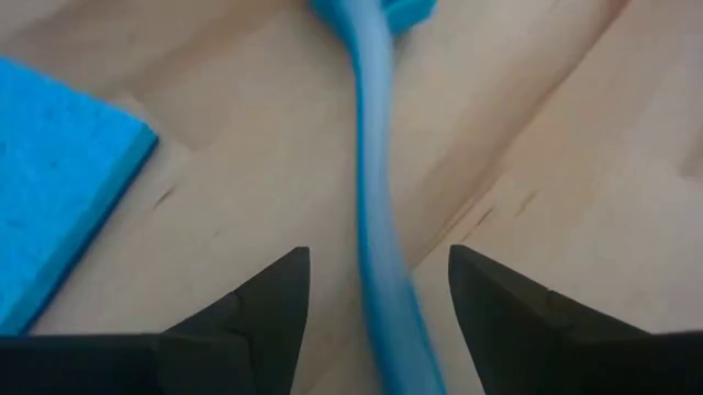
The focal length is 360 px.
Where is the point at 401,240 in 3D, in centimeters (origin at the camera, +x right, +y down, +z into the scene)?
(2.2, 1.7, 14.5)

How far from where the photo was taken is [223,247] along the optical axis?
0.132 m

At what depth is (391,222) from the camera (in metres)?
0.144

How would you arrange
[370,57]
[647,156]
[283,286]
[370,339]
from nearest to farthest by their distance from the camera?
1. [283,286]
2. [370,339]
3. [370,57]
4. [647,156]

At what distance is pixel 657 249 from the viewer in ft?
0.534

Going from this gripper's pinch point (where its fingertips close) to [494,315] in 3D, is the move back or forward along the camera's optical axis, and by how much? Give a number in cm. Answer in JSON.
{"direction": "back", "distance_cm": 3.0}

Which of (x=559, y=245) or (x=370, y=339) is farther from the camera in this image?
(x=559, y=245)

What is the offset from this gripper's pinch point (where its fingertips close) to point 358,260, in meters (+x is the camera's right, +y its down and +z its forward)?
(-0.007, 0.005, 0.027)

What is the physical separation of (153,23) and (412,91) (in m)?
0.123

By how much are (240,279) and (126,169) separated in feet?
0.187

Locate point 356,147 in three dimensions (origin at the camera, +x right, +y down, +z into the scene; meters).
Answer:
(0.004, -0.022, 0.154)

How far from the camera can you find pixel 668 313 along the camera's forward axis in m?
0.153

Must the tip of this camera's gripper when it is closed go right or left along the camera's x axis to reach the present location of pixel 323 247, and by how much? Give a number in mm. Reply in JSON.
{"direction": "left", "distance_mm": 20}

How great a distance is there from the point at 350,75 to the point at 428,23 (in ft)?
0.189

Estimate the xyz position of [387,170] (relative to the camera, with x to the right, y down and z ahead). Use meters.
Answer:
(0.017, -0.013, 0.154)

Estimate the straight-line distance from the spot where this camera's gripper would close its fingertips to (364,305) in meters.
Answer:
0.031

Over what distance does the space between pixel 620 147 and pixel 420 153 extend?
0.356ft

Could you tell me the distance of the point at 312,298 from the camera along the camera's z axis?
131mm

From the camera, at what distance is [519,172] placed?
165 millimetres

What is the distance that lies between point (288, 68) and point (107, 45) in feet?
0.256

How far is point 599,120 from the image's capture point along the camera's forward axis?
18.3 centimetres

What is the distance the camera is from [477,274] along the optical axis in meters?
0.086

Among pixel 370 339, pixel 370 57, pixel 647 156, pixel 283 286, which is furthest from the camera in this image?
pixel 647 156

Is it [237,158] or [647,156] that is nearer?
[237,158]

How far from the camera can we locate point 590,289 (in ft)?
0.495

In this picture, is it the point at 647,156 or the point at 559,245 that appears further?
the point at 647,156

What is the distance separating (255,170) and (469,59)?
12.4 centimetres
